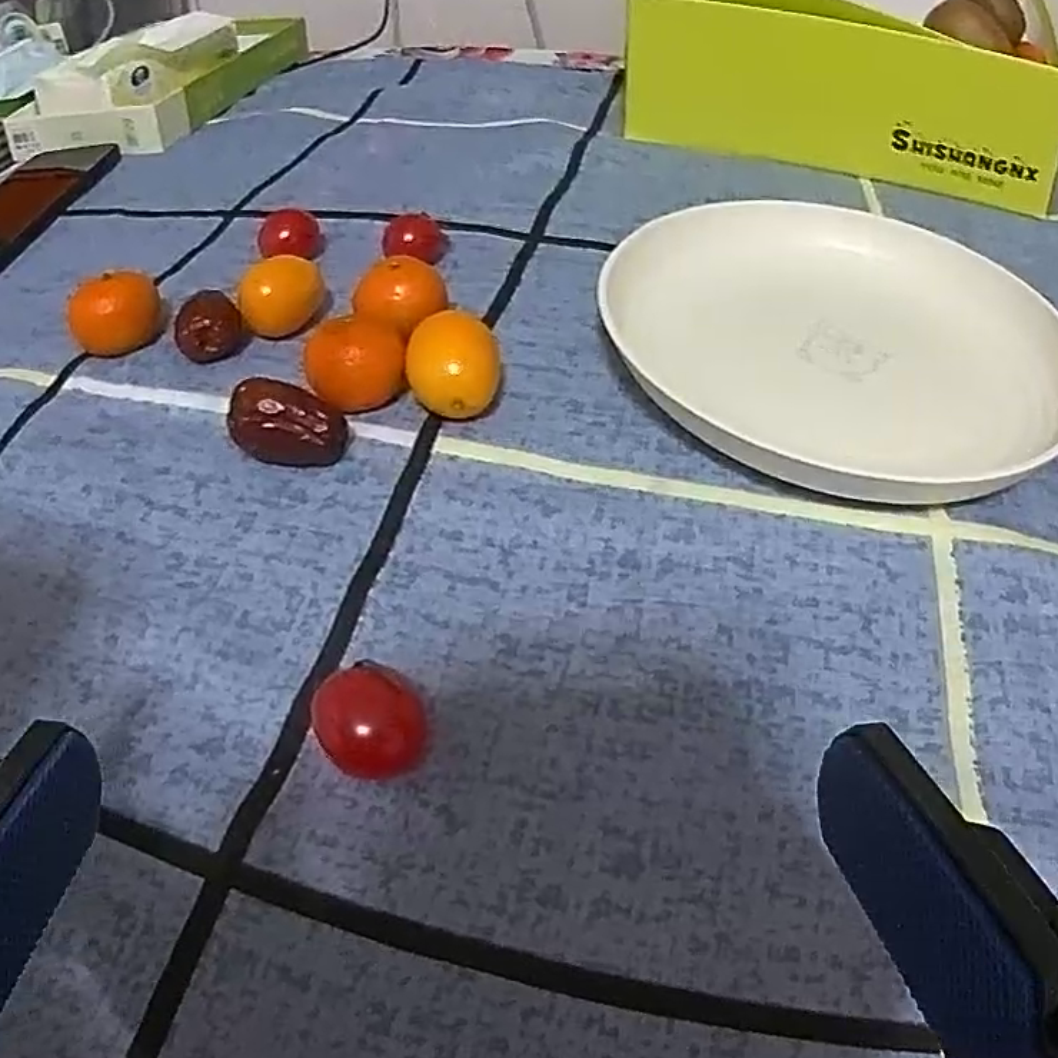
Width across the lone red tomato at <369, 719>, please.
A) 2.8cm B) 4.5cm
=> A
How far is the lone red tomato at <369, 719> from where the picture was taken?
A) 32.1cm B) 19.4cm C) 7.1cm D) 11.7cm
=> B
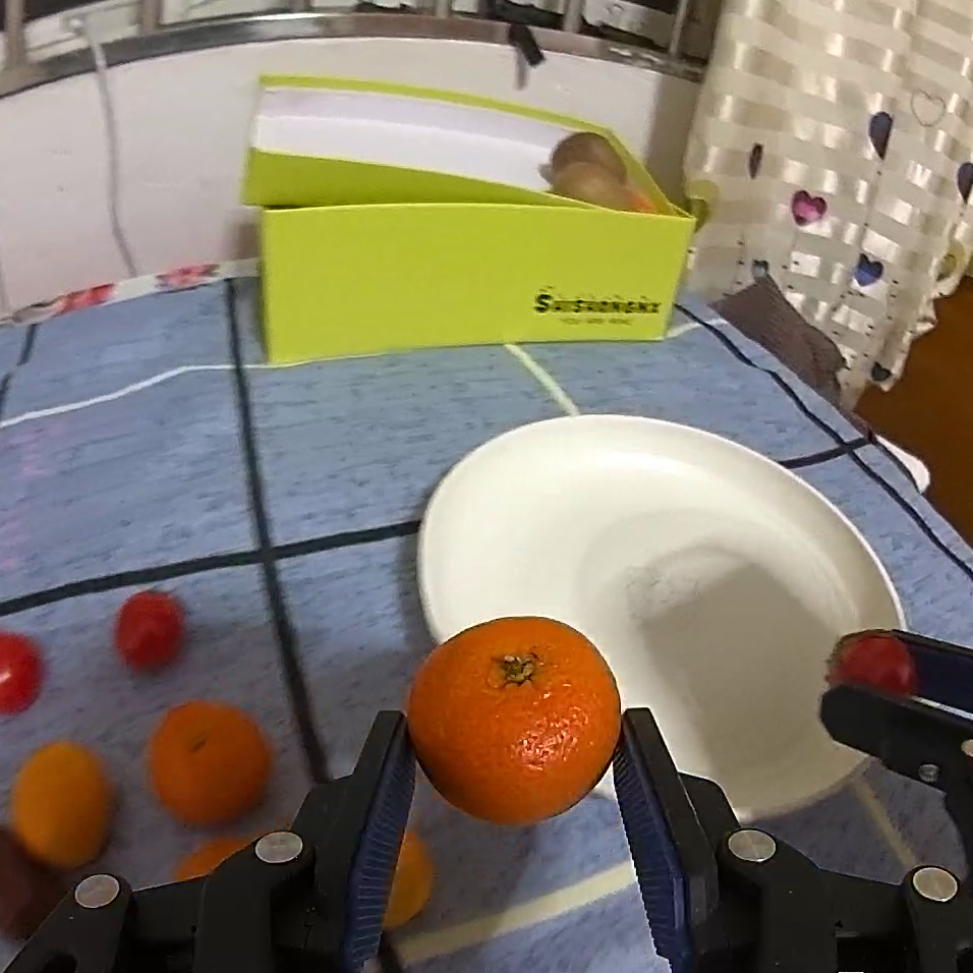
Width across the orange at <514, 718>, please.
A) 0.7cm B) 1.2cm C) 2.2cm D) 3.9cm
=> D
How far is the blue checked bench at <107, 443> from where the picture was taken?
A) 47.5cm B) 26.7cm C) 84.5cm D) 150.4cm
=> B
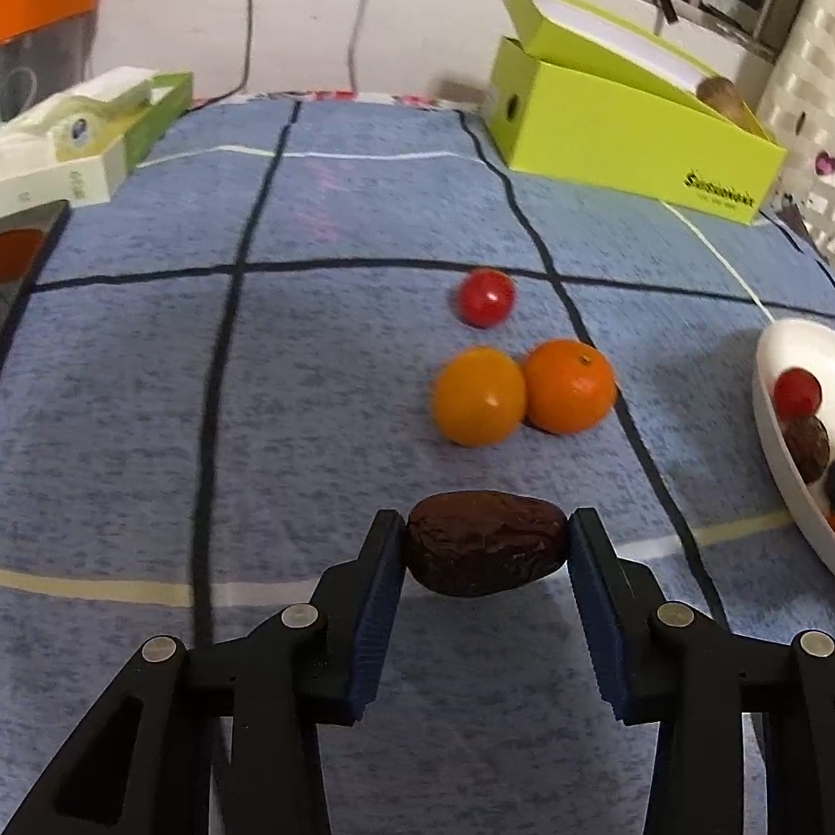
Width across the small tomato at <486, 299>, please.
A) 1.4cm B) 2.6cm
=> B
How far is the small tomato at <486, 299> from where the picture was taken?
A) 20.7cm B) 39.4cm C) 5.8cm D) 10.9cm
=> A
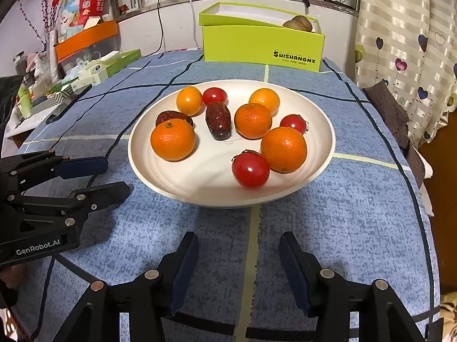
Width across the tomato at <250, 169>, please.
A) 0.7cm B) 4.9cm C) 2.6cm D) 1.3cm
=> C
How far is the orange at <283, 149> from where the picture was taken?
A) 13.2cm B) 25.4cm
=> A
